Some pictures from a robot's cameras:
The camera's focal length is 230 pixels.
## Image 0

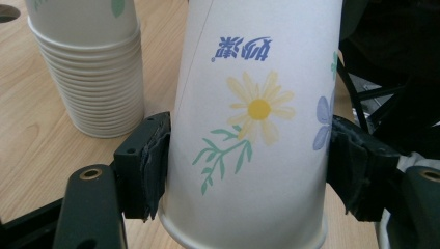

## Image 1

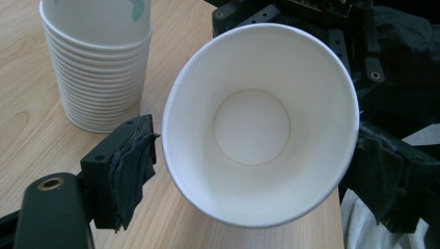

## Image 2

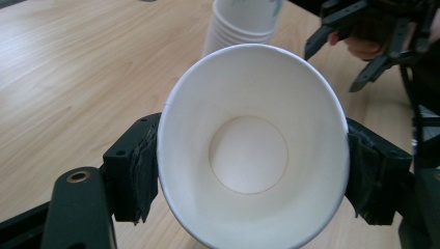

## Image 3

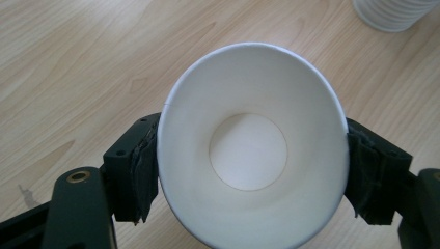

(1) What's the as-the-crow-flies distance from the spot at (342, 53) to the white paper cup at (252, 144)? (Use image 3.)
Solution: Around 7.0 inches.
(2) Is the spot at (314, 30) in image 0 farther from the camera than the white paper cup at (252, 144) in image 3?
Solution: No.
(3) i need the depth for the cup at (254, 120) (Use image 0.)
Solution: Around 2.8 inches.
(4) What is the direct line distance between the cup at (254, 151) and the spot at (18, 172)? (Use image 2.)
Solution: Around 8.6 inches.
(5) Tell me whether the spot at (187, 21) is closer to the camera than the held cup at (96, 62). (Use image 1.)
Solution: No.
